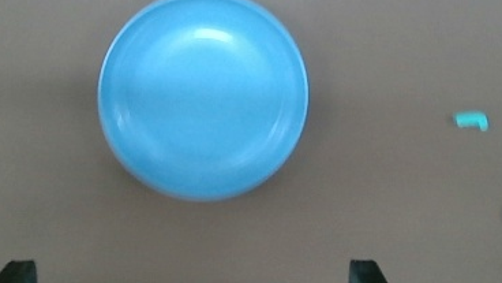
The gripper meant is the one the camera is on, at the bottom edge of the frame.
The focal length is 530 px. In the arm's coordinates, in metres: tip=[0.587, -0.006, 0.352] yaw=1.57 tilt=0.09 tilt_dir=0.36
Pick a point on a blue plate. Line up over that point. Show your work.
Blue plate: pixel (203, 93)
Spot straight below the gripper: (205, 73)
Offset right in the picture ~ -0.003 m
Offset up in the picture ~ -0.020 m
Picture right, in the arm's axes = (cos(yaw), sin(yaw)) = (cos(1.57), sin(1.57)) = (0.001, 1.000)
Picture up, in the arm's axes = (-sin(yaw), cos(yaw)) = (-1.000, 0.001)
Move = offset right * picture right + offset up * picture up = -0.003 * (0.001, 1.000) + (-0.020) * (-1.000, 0.001) = (0.020, -0.003) m
Target = tip + move = (0.587, -0.006) + (0.020, -0.003) = (0.607, -0.009) m
Distance to move = sqrt(0.020**2 + (-0.003)**2) = 0.02022 m
Lined up before the move (within 0.02 m)? 0.02022 >= 0.02, so no
